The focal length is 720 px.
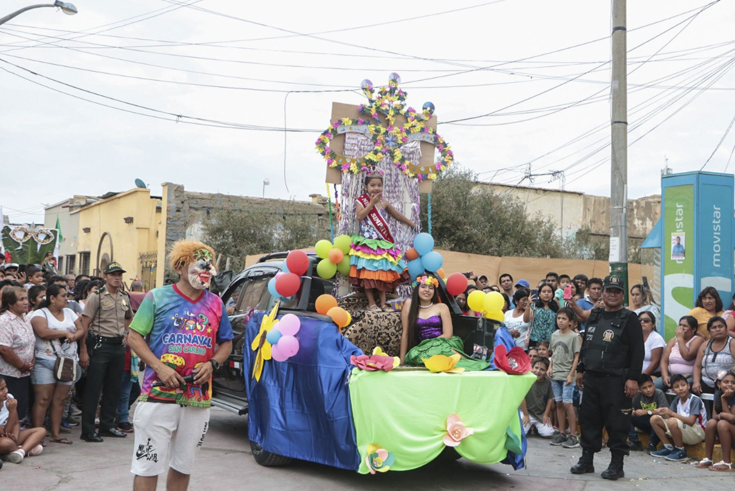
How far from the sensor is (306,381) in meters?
6.55

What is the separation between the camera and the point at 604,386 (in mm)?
7285

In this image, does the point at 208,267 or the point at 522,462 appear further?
the point at 522,462

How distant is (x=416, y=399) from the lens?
5957 millimetres

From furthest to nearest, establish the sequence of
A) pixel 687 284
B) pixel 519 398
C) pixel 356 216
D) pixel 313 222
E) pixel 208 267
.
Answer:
1. pixel 313 222
2. pixel 687 284
3. pixel 356 216
4. pixel 519 398
5. pixel 208 267

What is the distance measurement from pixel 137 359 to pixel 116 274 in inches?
47.3

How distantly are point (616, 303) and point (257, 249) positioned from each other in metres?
20.3

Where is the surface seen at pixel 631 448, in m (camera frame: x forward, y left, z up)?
(9.05, -3.30, -2.53)

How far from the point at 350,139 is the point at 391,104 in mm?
664

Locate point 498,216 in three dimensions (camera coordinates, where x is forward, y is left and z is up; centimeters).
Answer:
(2181, -394, 86)

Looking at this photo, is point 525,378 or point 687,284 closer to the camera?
point 525,378

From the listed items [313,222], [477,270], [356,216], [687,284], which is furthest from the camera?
[313,222]

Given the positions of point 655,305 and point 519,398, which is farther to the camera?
point 655,305

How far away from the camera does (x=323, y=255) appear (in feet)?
25.1

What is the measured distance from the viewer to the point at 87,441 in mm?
8195

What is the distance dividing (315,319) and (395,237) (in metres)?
1.84

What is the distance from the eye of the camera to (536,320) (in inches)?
396

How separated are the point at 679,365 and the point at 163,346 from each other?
22.0ft

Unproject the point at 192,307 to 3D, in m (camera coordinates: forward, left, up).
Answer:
(4.76, 1.15, -0.41)

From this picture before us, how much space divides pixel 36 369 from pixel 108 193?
2870 cm

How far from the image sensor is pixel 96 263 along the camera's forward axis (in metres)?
35.3

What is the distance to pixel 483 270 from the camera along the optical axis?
648 inches

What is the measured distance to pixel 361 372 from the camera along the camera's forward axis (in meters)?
5.99
